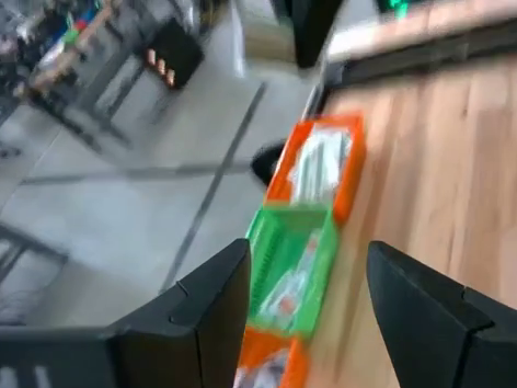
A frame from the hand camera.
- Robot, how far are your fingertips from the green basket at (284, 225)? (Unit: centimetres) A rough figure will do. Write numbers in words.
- thirty-seven centimetres
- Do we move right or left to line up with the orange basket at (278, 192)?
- left
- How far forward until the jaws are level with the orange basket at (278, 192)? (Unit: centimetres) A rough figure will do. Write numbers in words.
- thirty-seven centimetres
